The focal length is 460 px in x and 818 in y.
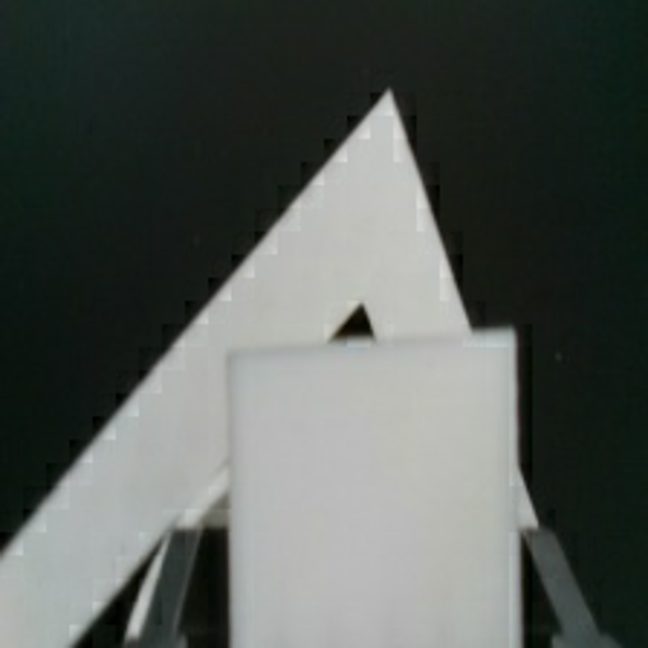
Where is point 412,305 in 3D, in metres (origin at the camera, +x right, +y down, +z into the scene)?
(0.020, -0.002, 0.111)

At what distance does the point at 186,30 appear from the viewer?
135 millimetres

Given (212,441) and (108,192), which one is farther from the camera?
(108,192)

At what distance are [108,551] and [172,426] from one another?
25mm

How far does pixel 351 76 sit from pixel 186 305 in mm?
64

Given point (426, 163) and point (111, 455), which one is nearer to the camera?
point (111, 455)

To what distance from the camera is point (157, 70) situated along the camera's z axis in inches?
5.36

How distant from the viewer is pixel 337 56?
13.6 centimetres

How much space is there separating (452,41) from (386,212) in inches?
1.84

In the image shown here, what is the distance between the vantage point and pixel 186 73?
13.6 centimetres

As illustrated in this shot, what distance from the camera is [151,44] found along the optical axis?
136 mm

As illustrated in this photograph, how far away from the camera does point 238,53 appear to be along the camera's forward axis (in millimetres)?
136

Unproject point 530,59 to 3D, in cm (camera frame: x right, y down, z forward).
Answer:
(6.0, -4.3, 13.6)

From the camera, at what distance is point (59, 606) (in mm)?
119

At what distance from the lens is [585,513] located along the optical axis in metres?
0.147

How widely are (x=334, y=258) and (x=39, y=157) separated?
0.095 meters

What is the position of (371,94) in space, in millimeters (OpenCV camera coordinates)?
(13, -38, 136)

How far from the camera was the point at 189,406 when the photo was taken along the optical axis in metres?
0.114

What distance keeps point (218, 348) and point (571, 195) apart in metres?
0.107

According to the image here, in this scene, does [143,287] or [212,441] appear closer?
[212,441]

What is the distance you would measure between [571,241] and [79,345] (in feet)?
0.501
